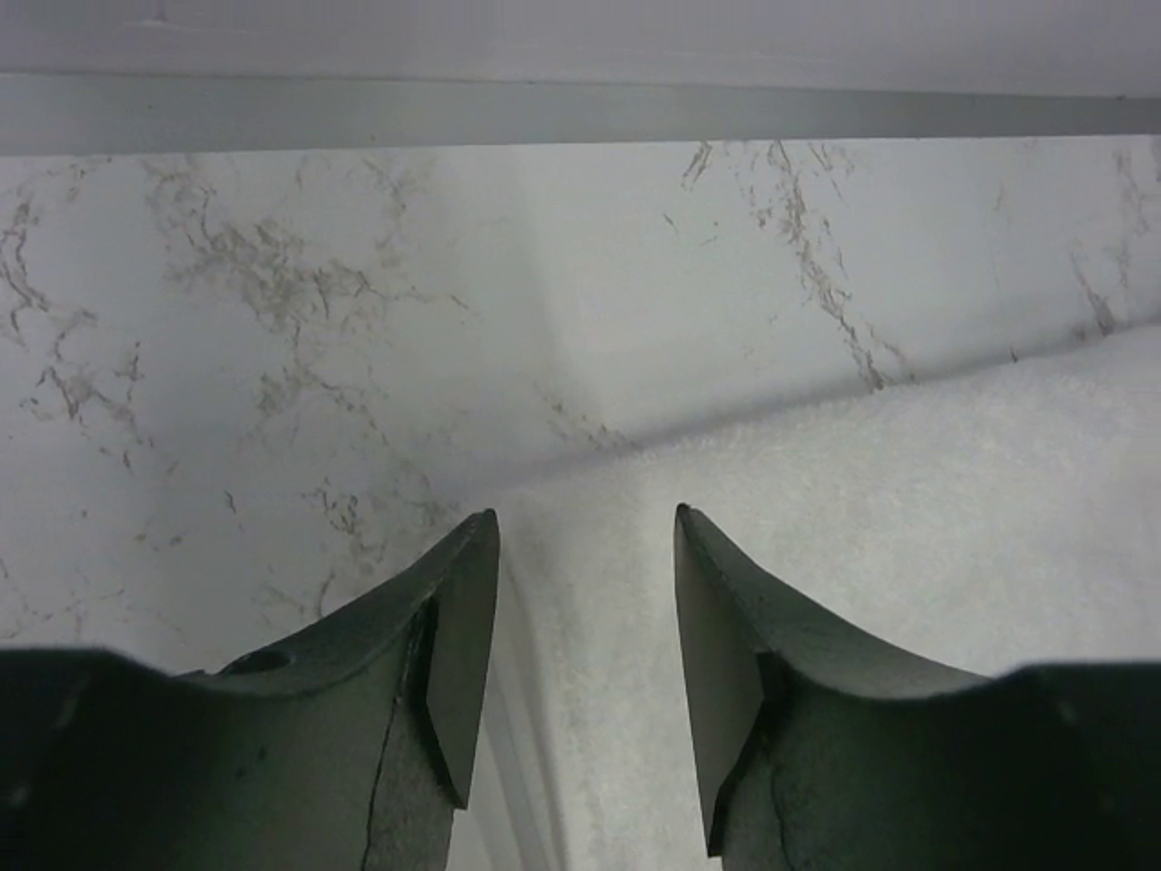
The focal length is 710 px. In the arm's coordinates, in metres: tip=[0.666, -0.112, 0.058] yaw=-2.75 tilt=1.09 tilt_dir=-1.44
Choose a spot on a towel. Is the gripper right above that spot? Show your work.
Towel: pixel (907, 527)
Spot straight below the gripper: (520, 530)
Offset right in the picture: about 0.123 m
Offset up in the picture: about 0.001 m
Picture right, in the arm's axes = (cos(yaw), sin(yaw)) = (cos(-2.75), sin(-2.75)) = (-0.924, -0.382)
Picture up, in the arm's axes = (-sin(yaw), cos(yaw)) = (0.382, -0.924)
Move = offset right * picture right + offset up * picture up = 0.123 * (-0.924, -0.382) + 0.001 * (0.382, -0.924) = (-0.113, -0.048) m
Goal = tip + move = (0.666, -0.112) + (-0.113, -0.048) = (0.553, -0.160) m
Length of the move = sqrt((-0.113)^2 + (-0.048)^2) = 0.123 m
Lined up (within 0.02 m)? 0.123 >= 0.02, so no
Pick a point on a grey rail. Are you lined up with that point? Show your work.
Grey rail: pixel (546, 109)
Spot straight below the gripper: (520, 530)
Offset right in the picture: about 0.005 m
Offset up in the picture: about 0.118 m
Picture right, in the arm's axes = (cos(yaw), sin(yaw)) = (cos(-2.75), sin(-2.75)) = (-0.924, -0.382)
Picture up, in the arm's axes = (-sin(yaw), cos(yaw)) = (0.382, -0.924)
Move = offset right * picture right + offset up * picture up = 0.005 * (-0.924, -0.382) + 0.118 * (0.382, -0.924) = (0.040, -0.111) m
Goal = tip + move = (0.666, -0.112) + (0.040, -0.111) = (0.706, -0.223) m
Length of the move = sqrt(0.040^2 + (-0.111)^2) = 0.118 m
Lined up (within 0.02 m)? 0.118 >= 0.02, so no
